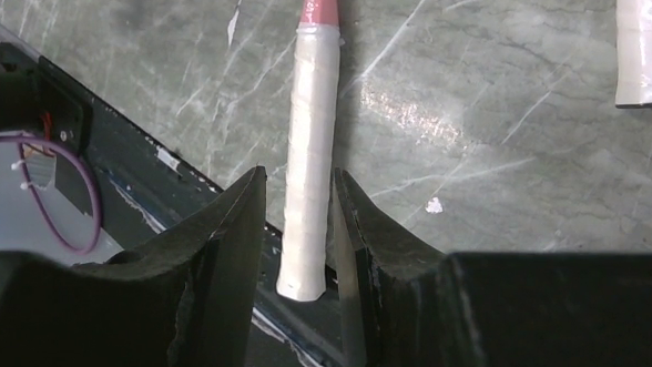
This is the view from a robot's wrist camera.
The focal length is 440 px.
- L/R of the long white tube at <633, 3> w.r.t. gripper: Right
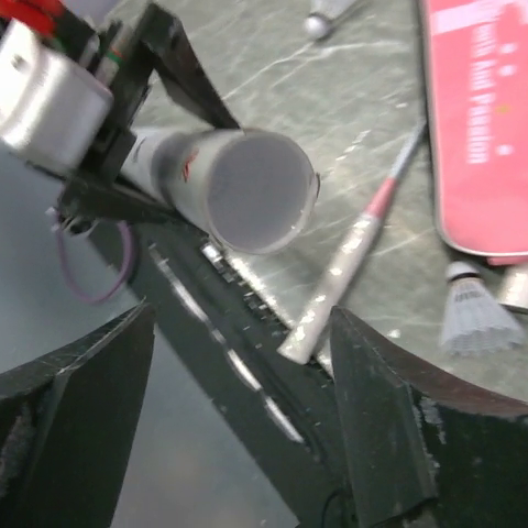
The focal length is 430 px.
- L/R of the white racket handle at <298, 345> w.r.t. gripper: Right
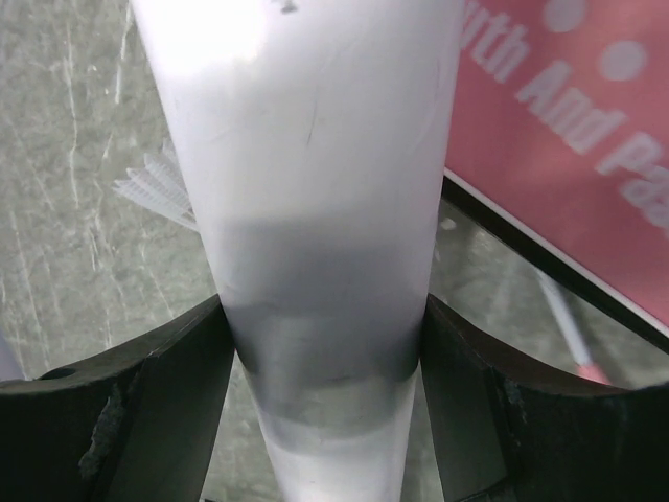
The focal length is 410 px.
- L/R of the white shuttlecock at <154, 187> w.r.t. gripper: Left
